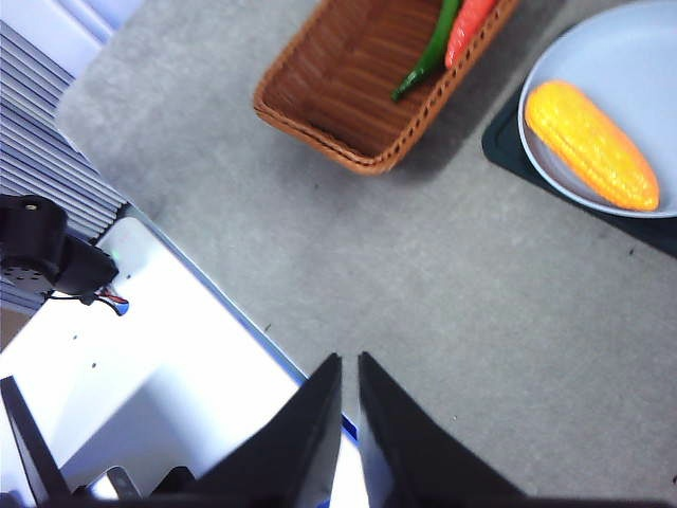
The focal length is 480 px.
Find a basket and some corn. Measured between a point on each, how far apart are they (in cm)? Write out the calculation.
Basket: pixel (339, 95), depth ≈ 53.8 cm
Corn: pixel (592, 145), depth ≈ 37.4 cm
Difference in the image plane ≈ 22.1 cm
Depth difference = 53.8 − 37.4 = 16.4 cm
Straight-line distance = √(difference in the image plane² + depth difference²) = √(22.1² + 16.4²) = 27.5 cm
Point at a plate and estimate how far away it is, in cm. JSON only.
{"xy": [624, 42], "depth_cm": 42.9}
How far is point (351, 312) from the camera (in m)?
0.452
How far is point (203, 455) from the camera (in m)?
0.454
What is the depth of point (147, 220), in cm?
59.4
